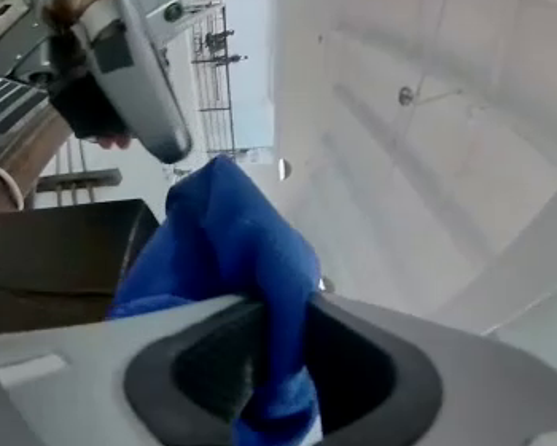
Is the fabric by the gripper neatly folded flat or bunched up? It is bunched up and crumpled.
What's the distance to the cloth @ [226, 246] from the camera position? Around 0.1 meters.
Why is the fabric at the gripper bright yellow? It's actually blue, not yellow.
Is point [428, 42] nearer the camera than point [311, 89] is? Yes.
Between point [382, 293] and point [479, 266], which is further from where the shot was taken? Point [382, 293].
Is point [427, 174] less than 5 meters from the camera? Yes.
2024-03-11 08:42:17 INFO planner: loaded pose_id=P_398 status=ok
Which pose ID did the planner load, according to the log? P_398
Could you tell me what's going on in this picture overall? A gripper in the foreground has a piece of fabric at its jaws, seen from a camera mounted close by. Behind it is a pale, tilted view of a room with a dark boxy object on the left. Other mechanical-looking equipment shows in the upper left corner.
